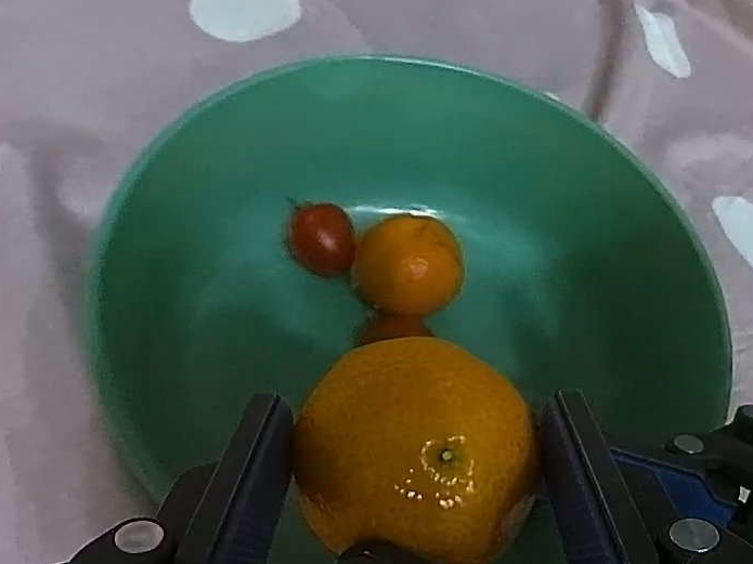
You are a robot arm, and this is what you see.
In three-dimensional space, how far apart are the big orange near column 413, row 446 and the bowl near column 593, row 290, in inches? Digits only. 7.5
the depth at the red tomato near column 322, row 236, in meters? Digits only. 0.271
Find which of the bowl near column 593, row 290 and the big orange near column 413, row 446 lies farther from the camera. bowl
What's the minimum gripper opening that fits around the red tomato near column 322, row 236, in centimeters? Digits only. 2.8
